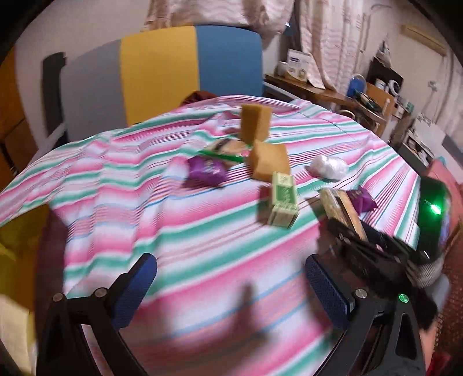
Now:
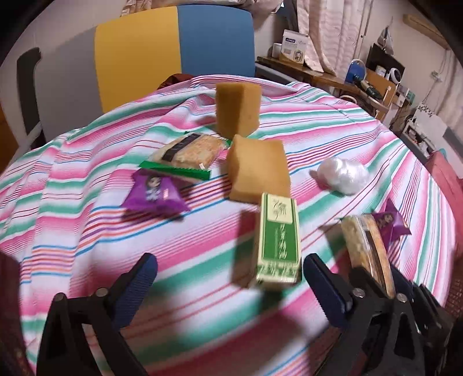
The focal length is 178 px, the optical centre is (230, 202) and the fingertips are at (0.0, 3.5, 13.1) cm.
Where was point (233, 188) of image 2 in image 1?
[255, 171]
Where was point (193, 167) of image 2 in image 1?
[233, 155]
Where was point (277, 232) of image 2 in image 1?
[283, 190]
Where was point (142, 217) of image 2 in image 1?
[198, 186]
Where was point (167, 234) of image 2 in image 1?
[214, 195]
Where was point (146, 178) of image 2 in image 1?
[203, 160]
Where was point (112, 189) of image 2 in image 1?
[175, 167]
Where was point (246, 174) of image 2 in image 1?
[263, 163]
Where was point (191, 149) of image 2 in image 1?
[230, 146]
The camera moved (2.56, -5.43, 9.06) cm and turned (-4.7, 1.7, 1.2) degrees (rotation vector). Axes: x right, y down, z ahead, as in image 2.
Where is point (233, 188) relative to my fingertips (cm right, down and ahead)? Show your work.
Same point in image 1: (255, 171)
Lens distortion: small
Corrected for the turn = (255, 171) rotated by (4.7, -1.7, -1.2) degrees = (249, 155)
Shift in y = 155 - 188 = -33 px
Pixels from centre = 155 - 202 = -47 px
Depth = (focal length * move down - pixels from centre * move ahead) / shift = (178 * (-5.43) - (-47) * 9.06) / (-33) = (-966.54 - (-425.82)) / (-33) = -540.72 / (-33) = 16.4 cm
Right of the camera = (x - centre x) * depth / focal length = (233 - 230) * 16.4 / 178 = 0.3 cm
Down from the camera = (y - centre y) * depth / focal length = (188 - 202) * 16.4 / 178 = -1.3 cm
From the fingertips = (right, down, depth) - fingertips = (0.3, -1.3, 16.4) - (0.0, 3.5, 13.1) = (0.3, -4.8, 3.3) cm
If I closed now, would that point be between the fingertips? no
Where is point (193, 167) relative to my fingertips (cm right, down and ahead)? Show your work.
Same point in image 1: (233, 155)
Lens distortion: small
Corrected for the turn = (233, 155) rotated by (4.7, -1.7, -1.2) degrees = (227, 139)
Shift in x = 227 - 193 = 34 px
Pixels from centre = 227 - 230 = -3 px
Depth = (focal length * move right - pixels from centre * move ahead) / shift = (178 * 2.56 - (-3) * 9.06) / 34 = (455.68 - (-27.18)) / 34 = 482.86 / 34 = 14.2 cm
Right of the camera = (x - centre x) * depth / focal length = (193 - 230) * 14.2 / 178 = -3.0 cm
Down from the camera = (y - centre y) * depth / focal length = (167 - 202) * 14.2 / 178 = -2.8 cm
From the fingertips = (right, down, depth) - fingertips = (-3.0, -2.8, 14.2) - (0.0, 3.5, 13.1) = (-3.0, -6.3, 1.1) cm
If I closed now, would that point be between the fingertips? no
